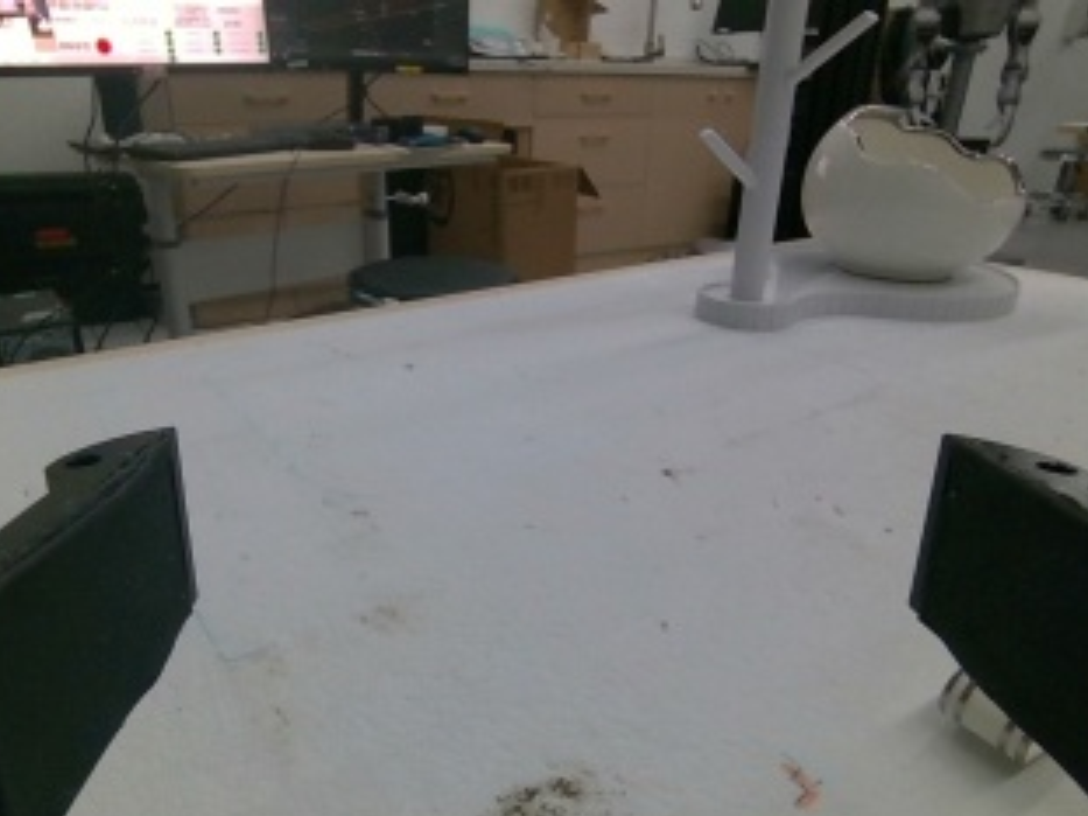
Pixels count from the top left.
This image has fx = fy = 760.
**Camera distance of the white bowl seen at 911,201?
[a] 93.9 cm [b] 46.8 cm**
b

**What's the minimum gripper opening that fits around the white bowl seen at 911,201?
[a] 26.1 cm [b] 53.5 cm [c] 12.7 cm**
c

